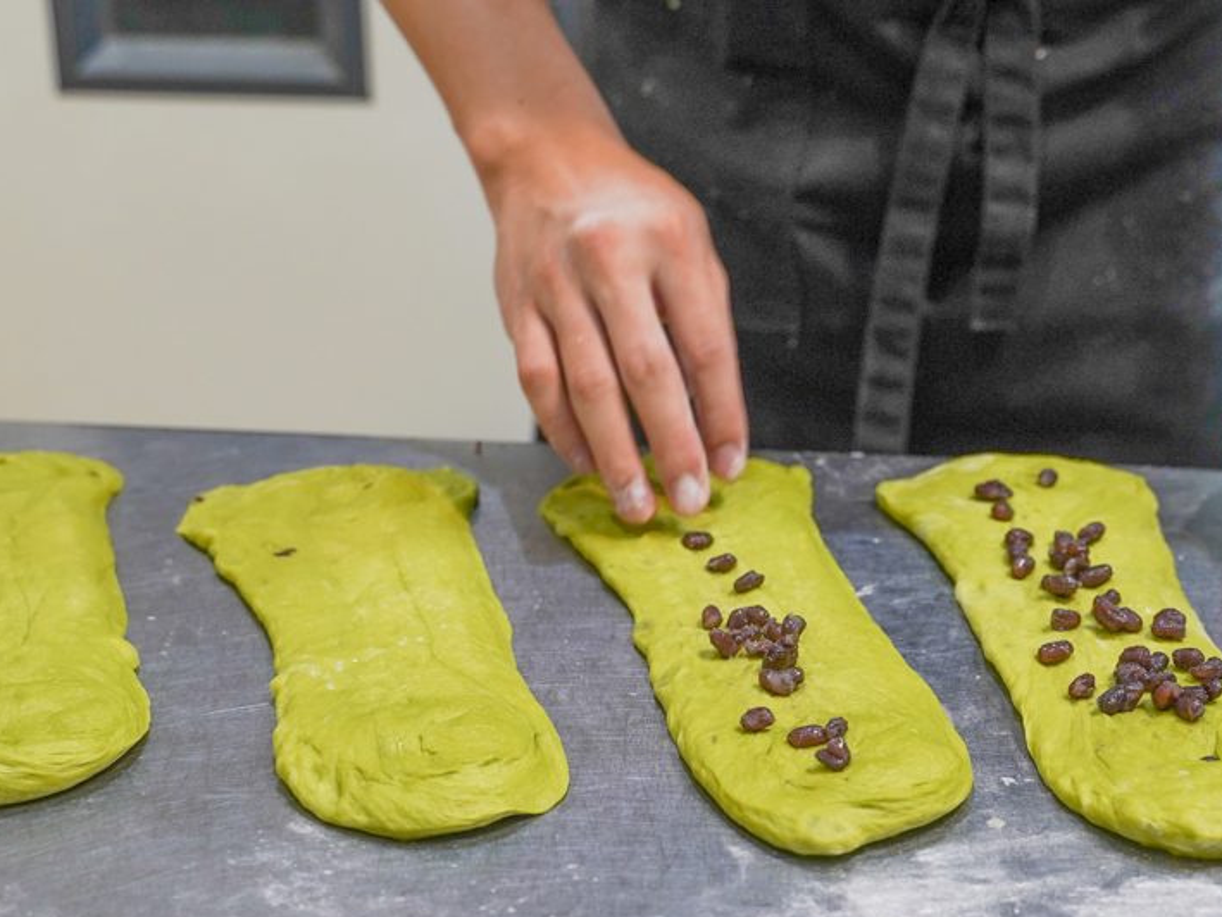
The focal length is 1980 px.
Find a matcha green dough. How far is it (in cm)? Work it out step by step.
Pixel: (829, 657)
Endpoints: (592, 478), (909, 826)
Span in pixels = √((909 - 592)² + (826 - 478)²) = 471 px
True span ≈ 19.0 cm
Distance from the camera = focal length × true span / span in pixels = 1980 × 19.0 / 471 = 79.9 cm
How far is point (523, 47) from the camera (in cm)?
91.9
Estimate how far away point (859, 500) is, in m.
0.957
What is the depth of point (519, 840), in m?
0.735
